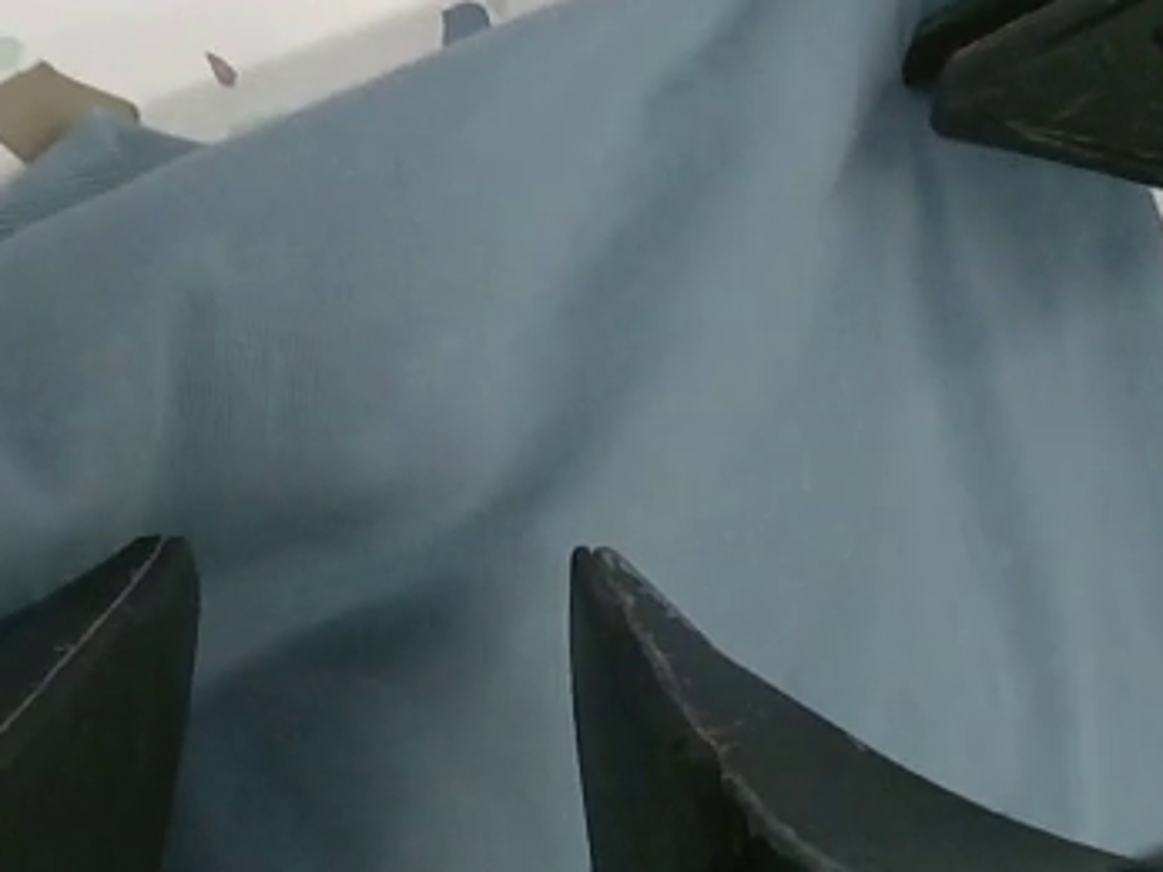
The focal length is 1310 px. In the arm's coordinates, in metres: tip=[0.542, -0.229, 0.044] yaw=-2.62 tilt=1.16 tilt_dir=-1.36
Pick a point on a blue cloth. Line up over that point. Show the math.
Blue cloth: pixel (635, 276)
Spot straight below the gripper: (283, 579)
Error right in the image ≈ 0.061 m
Error up in the image ≈ 0.050 m
Image right, in the arm's axes = (cos(yaw), sin(yaw)) = (cos(-2.62), sin(-2.62)) = (-0.867, -0.498)
Image up, in the arm's axes = (-sin(yaw), cos(yaw)) = (0.498, -0.867)
Move = error right · image right + error up · image up = 0.061 · (-0.867, -0.498) + 0.050 · (0.498, -0.867) = (-0.028, -0.074) m
New position = tip + move = (0.542, -0.229) + (-0.028, -0.074) = (0.514, -0.303) m
Distance to move = √((-0.028)² + (-0.074)²) = 0.079 m
Already lined up (within 0.02 m)? 0.079 ≥ 0.02, so no
